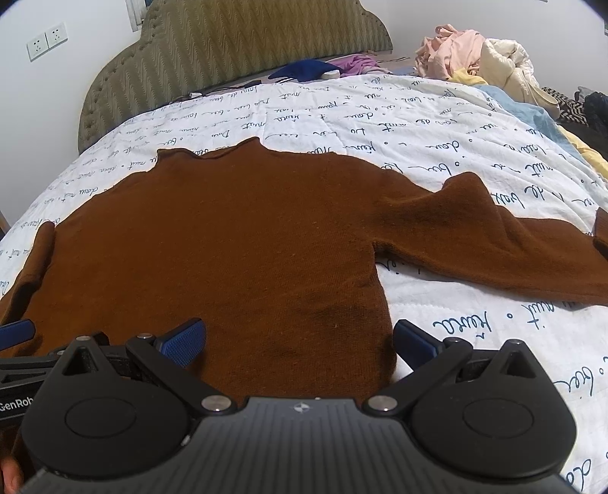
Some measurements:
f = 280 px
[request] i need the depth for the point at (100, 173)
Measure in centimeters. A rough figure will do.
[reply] 41 centimeters
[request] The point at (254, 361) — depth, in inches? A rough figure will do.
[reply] 6 inches
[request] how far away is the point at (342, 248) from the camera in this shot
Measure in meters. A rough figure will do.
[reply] 0.21 meters
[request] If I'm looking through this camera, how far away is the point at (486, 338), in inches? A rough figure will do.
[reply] 6 inches
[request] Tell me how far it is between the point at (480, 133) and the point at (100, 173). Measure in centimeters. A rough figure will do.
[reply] 63 centimeters
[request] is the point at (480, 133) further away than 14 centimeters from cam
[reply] Yes
